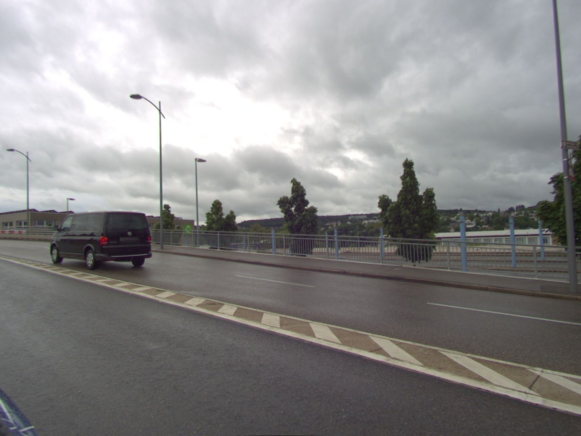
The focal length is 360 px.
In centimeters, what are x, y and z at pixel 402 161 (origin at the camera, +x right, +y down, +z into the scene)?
(447, -217, 1451)

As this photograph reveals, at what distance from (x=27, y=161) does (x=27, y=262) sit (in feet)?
93.0

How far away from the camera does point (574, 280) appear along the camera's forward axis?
10400mm

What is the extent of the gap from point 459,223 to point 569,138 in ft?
54.8

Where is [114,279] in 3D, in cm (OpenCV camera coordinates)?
(-492, 168, 1007)

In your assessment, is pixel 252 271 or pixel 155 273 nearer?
pixel 155 273

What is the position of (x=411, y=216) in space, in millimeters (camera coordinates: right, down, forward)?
(4563, -52, 13773)

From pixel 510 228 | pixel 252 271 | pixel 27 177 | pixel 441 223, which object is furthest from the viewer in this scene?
pixel 27 177

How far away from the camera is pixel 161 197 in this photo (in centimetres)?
2117

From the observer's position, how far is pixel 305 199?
59.1 ft

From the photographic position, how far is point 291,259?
1581 cm

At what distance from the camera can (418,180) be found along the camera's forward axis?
1451 cm

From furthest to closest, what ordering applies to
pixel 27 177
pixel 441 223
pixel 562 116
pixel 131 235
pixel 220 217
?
pixel 27 177 > pixel 220 217 > pixel 441 223 > pixel 131 235 > pixel 562 116

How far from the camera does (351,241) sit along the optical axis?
48.7 ft

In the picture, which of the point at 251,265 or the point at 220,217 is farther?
the point at 220,217

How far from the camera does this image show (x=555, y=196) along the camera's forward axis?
39.6 ft

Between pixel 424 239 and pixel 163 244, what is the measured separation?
905 cm

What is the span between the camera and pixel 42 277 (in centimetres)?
990

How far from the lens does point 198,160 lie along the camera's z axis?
24843 mm

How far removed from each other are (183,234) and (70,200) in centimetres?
2549

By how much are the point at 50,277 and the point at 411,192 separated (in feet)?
40.5

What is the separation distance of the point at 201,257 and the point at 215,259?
1263 millimetres

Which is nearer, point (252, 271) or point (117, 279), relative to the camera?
point (117, 279)
